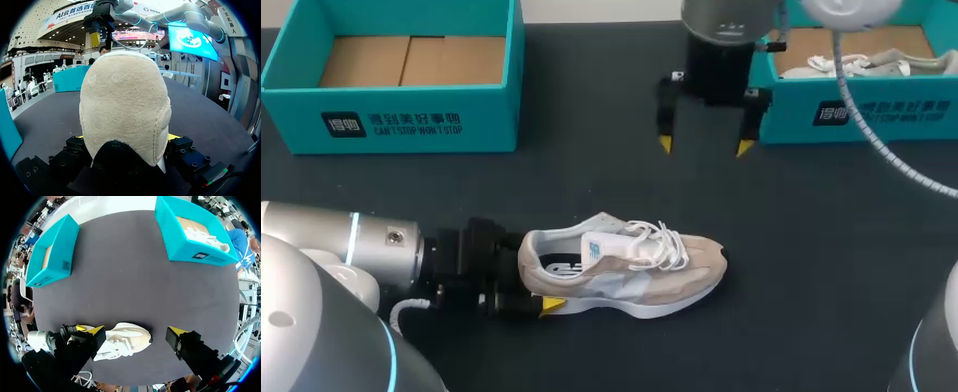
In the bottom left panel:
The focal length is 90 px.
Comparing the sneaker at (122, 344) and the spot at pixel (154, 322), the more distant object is the spot at pixel (154, 322).
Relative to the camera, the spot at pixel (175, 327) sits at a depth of 11.2 inches.
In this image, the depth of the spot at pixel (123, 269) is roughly 11.2 inches.
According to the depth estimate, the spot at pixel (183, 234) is 5.8 inches from the camera.
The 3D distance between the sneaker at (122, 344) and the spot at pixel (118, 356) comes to 2.0 inches.
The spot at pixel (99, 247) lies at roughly 11.2 inches from the camera.
